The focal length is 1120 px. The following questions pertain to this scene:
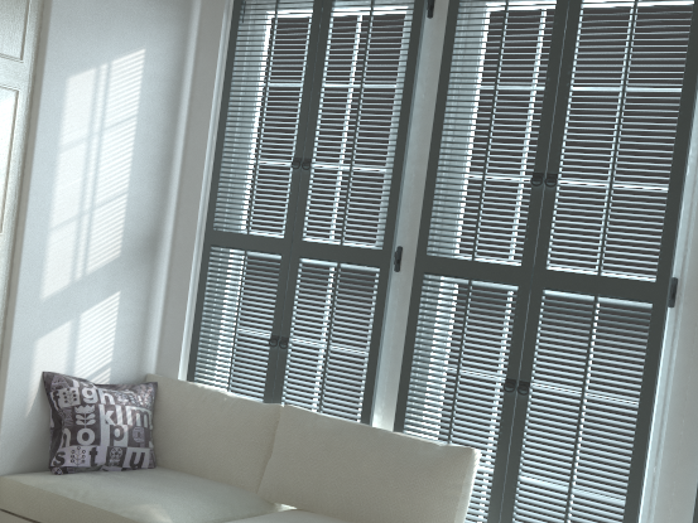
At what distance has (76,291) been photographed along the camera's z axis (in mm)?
4102

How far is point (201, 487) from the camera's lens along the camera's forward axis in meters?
3.96

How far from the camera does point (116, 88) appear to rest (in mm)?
4165

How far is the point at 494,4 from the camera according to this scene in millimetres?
3903

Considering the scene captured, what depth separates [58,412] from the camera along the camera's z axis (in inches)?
158

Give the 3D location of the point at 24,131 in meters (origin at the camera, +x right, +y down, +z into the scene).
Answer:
(-1.14, -0.46, 3.86)

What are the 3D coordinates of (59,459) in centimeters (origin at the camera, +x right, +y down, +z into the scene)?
(-103, 71, 393)

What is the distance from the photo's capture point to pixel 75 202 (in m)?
4.05

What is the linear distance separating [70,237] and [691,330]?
84.5 inches

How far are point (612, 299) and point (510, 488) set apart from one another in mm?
687

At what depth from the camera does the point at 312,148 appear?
164 inches

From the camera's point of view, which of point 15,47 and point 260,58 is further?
point 260,58

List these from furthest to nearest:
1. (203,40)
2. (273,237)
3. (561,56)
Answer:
(203,40)
(273,237)
(561,56)

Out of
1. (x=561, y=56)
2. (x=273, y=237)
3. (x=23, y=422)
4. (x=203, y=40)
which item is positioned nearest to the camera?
(x=561, y=56)

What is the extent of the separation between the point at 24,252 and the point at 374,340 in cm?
127

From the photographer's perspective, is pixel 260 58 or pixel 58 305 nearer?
pixel 58 305

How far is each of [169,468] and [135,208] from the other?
1.02 meters

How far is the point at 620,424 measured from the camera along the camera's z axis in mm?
3490

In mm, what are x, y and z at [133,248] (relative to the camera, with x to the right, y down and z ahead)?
(-845, -50, 4332)

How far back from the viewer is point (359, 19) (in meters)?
4.19

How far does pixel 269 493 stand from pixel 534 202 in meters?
1.38

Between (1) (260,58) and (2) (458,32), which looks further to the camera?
(1) (260,58)

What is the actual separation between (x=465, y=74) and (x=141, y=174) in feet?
4.29
